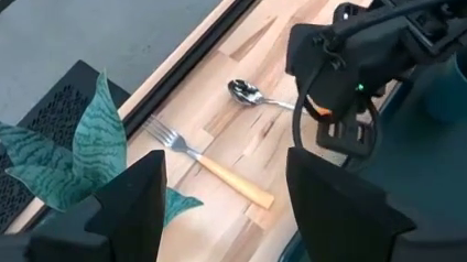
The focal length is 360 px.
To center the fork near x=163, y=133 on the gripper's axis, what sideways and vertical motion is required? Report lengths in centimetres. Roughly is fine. Left: 5 cm / down: 16 cm
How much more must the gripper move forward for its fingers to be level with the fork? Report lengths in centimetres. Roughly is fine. ~37 cm
